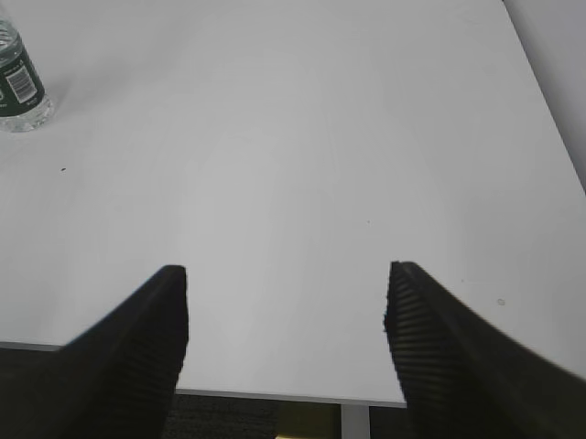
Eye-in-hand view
the bottle approach depth from the fingertips: 0.335 m
L/R offset from the gripper to the bottle: Left 0.244 m
